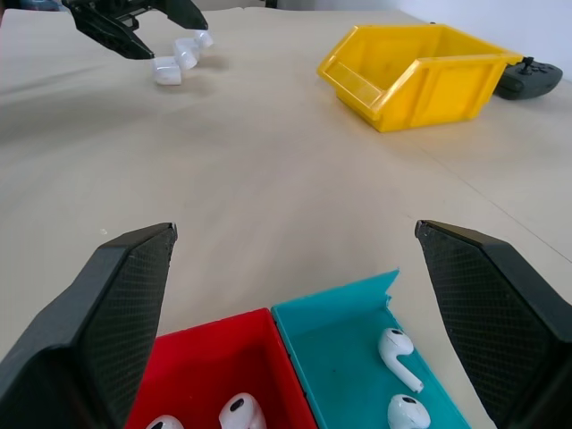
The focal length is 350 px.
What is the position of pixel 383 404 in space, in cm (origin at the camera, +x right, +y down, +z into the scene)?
(5.1, 9.5, 17.5)

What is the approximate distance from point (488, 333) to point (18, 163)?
0.334 m

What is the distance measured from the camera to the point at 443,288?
0.088 m

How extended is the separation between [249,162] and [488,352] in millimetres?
254

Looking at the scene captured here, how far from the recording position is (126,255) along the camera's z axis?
0.072 m

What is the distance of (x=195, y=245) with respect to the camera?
229 mm

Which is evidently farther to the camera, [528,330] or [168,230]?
[168,230]

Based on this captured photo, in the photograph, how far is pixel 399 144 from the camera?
0.359 m

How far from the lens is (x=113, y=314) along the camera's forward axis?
64 mm

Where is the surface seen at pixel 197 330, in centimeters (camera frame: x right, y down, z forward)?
(-3.7, 5.1, 15.3)

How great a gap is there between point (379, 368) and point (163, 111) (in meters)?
0.304

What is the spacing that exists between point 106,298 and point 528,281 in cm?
7.8

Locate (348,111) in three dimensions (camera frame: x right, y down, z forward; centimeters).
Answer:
(7.7, -11.8, 40.5)

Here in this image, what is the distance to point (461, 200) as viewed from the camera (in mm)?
299

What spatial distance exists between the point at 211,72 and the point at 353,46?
0.176m

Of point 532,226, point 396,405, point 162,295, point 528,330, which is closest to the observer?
point 528,330

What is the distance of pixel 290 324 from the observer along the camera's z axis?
189mm

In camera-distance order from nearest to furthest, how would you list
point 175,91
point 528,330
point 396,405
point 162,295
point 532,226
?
point 528,330 → point 162,295 → point 396,405 → point 532,226 → point 175,91

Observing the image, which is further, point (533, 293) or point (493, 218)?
point (493, 218)

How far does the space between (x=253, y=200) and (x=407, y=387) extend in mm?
157

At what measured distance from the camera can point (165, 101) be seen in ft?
1.216

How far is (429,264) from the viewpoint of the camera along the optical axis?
0.321 feet

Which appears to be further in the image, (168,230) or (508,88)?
(508,88)
